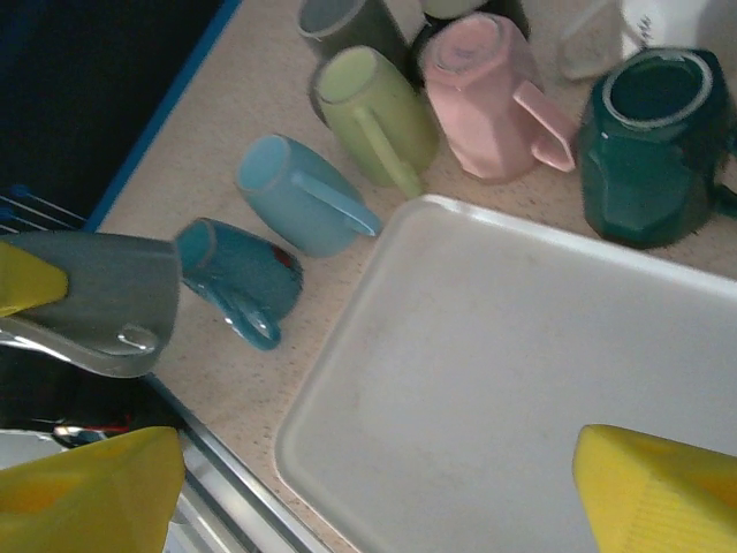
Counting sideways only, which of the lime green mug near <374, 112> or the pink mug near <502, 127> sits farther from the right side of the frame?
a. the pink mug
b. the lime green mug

b. the lime green mug

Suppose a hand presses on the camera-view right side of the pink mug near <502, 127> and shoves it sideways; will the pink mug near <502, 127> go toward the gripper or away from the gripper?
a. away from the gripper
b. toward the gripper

b. toward the gripper

